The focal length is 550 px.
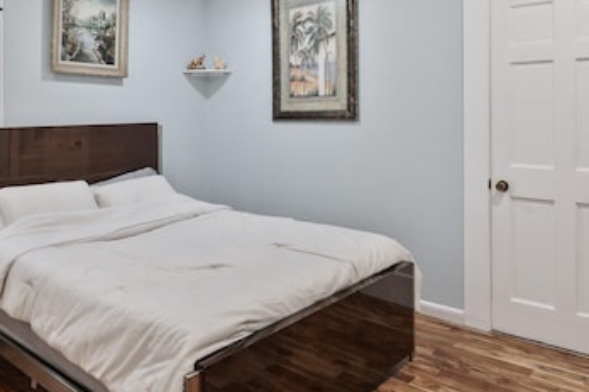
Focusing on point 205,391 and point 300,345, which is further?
point 300,345

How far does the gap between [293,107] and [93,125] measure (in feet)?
4.93

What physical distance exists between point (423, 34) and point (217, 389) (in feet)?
8.70

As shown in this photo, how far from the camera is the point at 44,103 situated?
11.8 ft

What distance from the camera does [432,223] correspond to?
3.66 metres

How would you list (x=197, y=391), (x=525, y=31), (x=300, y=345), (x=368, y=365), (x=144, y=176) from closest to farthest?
(x=197, y=391), (x=300, y=345), (x=368, y=365), (x=525, y=31), (x=144, y=176)

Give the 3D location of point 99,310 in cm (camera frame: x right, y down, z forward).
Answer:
(-75, 43, 204)

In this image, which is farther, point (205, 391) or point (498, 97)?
point (498, 97)

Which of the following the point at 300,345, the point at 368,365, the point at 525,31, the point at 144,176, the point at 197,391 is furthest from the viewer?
the point at 144,176

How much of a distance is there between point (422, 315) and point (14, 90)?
10.1 feet

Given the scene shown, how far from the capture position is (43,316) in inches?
89.0

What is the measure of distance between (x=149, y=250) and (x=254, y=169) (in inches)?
75.8

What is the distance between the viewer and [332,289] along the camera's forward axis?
96.2 inches

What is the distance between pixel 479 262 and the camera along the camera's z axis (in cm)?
350

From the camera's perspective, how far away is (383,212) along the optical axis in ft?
12.6

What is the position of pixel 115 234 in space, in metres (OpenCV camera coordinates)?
(-0.98, 0.21, 2.92)

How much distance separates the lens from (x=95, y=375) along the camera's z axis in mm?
1987

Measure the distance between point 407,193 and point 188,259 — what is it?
1.74 meters

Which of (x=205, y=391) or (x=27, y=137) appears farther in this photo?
(x=27, y=137)

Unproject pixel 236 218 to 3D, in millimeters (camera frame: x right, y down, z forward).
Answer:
(-377, 141, 3445)

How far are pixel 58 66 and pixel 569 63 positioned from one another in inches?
124

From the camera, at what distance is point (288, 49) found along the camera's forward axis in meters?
4.19

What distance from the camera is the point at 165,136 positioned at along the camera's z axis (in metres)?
4.49
